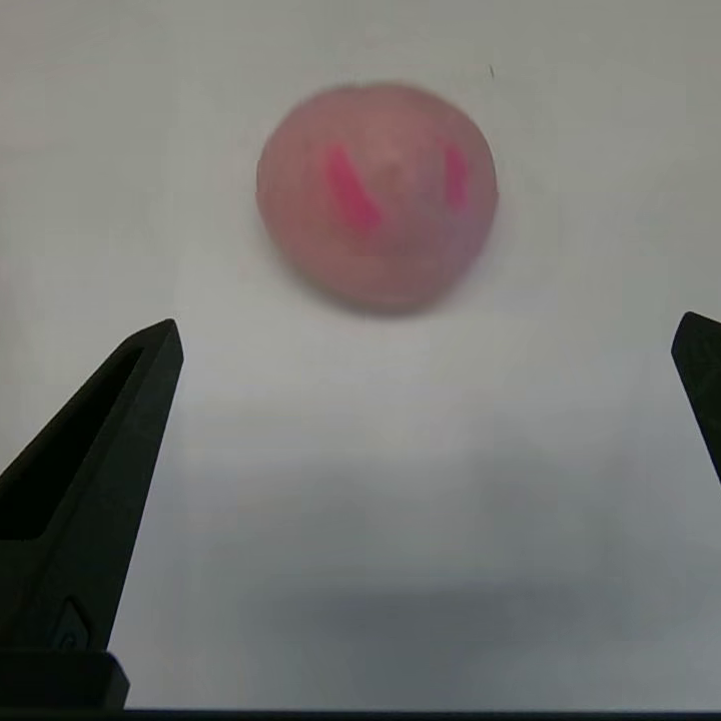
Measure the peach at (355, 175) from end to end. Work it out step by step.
True span ≈ 6.7 cm
Edges: (278, 124), (477, 257)
Apparent span = √((477 − 278)² + (257 − 124)²) = 239 px
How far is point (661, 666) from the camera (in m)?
0.194
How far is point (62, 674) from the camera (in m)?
0.062
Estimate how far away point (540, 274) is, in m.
0.206
